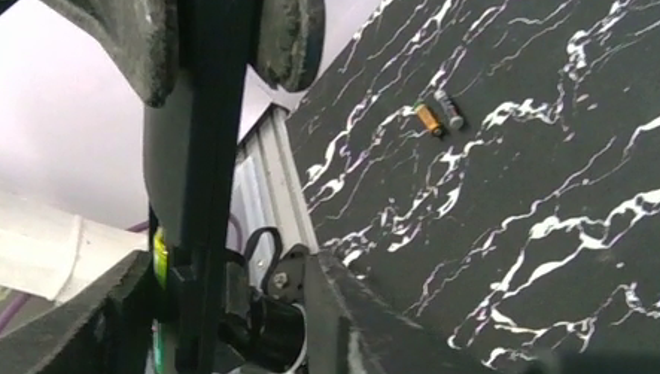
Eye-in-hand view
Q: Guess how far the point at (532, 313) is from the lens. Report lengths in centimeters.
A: 41.5 cm
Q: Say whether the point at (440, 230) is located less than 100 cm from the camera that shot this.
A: yes
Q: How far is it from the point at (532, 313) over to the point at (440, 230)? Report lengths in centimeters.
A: 10.8 cm
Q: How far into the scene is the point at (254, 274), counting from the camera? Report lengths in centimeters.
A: 68.3 cm
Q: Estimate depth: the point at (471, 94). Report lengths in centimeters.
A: 53.4 cm
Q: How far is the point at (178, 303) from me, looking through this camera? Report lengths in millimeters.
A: 126 mm
